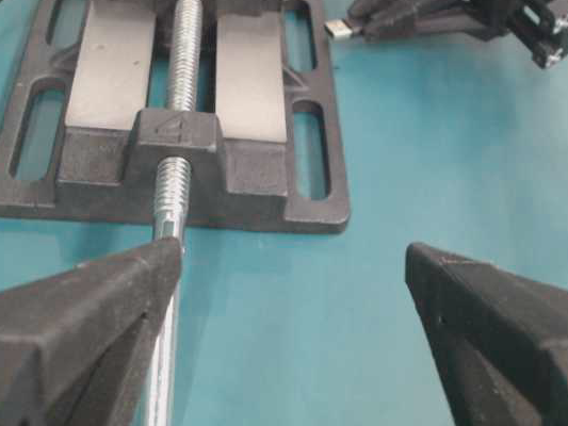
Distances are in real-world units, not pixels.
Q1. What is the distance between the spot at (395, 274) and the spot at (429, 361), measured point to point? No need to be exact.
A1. about 46mm

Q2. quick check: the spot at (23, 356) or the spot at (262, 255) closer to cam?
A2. the spot at (23, 356)

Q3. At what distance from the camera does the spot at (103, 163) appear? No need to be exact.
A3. about 300mm

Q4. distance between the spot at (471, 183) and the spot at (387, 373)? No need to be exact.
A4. about 129mm

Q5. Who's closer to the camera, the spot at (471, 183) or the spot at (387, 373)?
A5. the spot at (387, 373)

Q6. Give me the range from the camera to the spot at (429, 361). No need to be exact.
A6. about 301mm

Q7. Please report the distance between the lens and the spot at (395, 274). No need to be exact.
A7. about 327mm

